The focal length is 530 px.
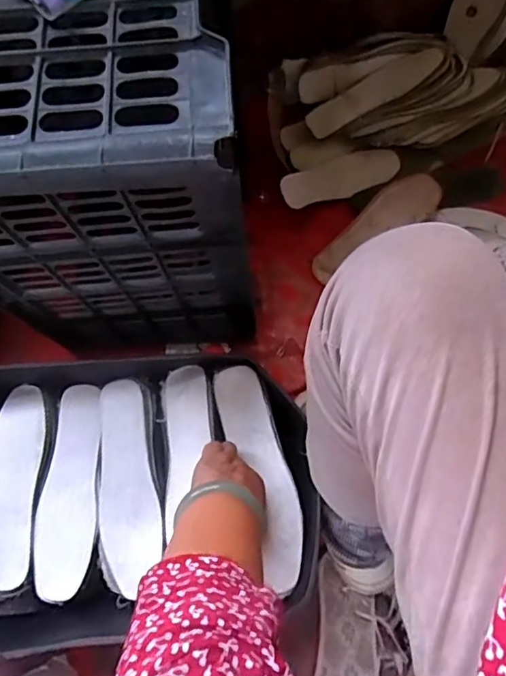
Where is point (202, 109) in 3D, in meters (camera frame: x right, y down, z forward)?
(-0.035, -0.158, 0.353)

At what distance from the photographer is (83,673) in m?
0.69

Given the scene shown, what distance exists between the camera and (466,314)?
1.036 ft

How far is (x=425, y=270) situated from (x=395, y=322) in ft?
0.12

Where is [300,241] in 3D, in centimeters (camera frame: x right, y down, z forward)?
(7.5, -15.5, 83.2)

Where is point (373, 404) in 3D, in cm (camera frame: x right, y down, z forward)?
(7.6, 4.1, 34.7)

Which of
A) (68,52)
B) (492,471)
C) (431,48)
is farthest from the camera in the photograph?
(431,48)

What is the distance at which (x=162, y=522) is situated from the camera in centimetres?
60.0

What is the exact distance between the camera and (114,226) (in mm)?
433

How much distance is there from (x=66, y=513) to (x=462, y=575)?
0.47m

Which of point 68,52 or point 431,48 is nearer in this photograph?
point 68,52

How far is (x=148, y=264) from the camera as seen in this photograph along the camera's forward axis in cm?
51.7

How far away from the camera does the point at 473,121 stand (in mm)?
804

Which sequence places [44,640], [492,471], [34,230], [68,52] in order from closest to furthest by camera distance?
[492,471]
[68,52]
[34,230]
[44,640]

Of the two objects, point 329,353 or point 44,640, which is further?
point 44,640

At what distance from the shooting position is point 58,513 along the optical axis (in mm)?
629

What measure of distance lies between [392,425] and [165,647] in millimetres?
174

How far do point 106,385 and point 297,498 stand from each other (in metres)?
0.26

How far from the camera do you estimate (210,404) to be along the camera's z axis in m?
0.61

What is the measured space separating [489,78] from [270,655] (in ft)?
2.69

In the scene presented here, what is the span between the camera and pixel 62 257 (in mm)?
478

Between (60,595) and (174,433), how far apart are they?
0.680ft

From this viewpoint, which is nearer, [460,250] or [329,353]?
[460,250]
